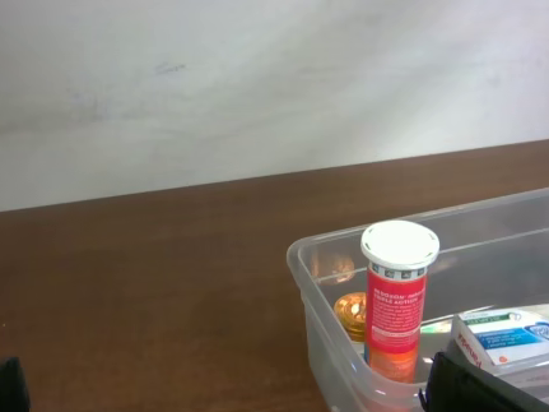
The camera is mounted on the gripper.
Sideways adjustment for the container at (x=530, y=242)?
23.6 cm to the right
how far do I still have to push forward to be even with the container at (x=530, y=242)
21.6 cm
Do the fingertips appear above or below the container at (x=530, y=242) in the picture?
below
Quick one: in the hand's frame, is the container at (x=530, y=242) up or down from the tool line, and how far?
7.9 cm down
